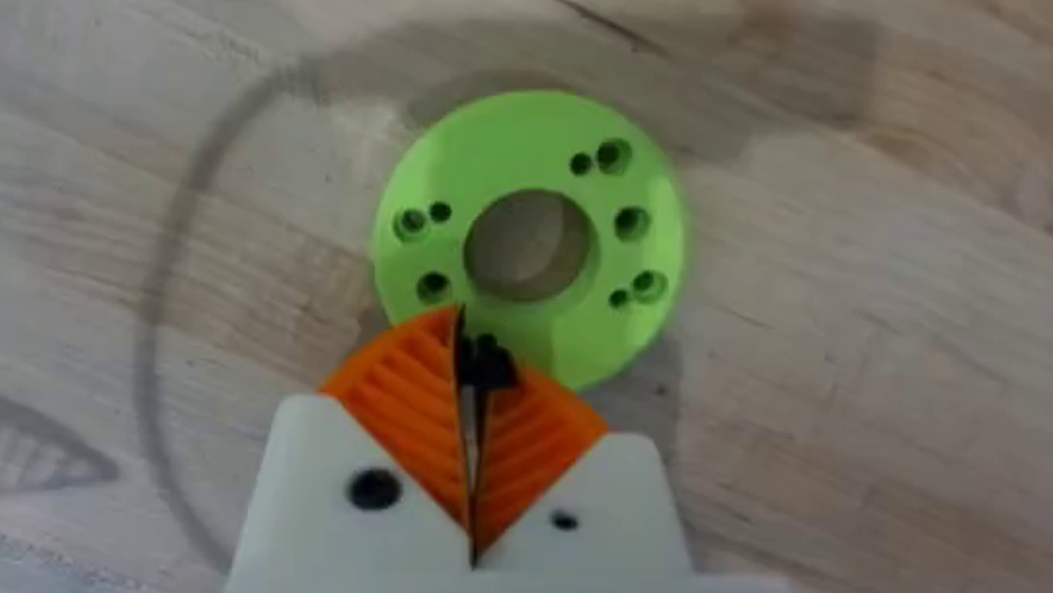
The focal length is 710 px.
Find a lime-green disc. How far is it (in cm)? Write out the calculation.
Position in the image: (539, 139)
Edges: (392, 175), (680, 280)
Size in the image = √((680 − 392)² + (280 − 175)²) = 307 px
Real size ≈ 8.8 cm
Depth = focal length × real size / size in the image = 710 × 8.8 / 307 = 20.4 cm
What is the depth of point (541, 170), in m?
0.203
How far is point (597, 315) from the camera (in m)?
0.207
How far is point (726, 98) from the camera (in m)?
0.208
